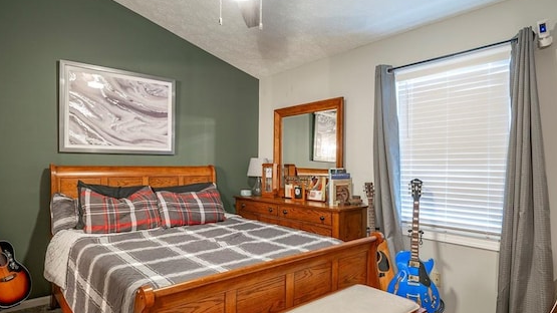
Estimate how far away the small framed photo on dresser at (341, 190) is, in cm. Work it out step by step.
Edges: (340, 179), (340, 205)
Physical span ≈ 25.1 cm
Span in pixels = 205 - 179 = 26 px
Focal length ≈ 360 px
Distance = focal length * physical span / span in pixels = 360 * 25.1 / 26 = 347.5 cm
